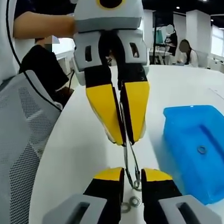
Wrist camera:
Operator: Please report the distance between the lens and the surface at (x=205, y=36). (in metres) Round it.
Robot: 2.44 m.
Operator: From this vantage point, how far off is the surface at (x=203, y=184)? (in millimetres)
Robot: 72 mm.
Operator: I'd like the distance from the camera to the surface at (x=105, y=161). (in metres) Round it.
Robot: 0.18 m.
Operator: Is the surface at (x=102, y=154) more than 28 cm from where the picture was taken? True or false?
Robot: False.
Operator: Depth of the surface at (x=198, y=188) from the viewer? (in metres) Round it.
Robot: 0.08 m.
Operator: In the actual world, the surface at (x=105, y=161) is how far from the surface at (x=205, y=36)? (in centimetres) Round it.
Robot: 471 cm.
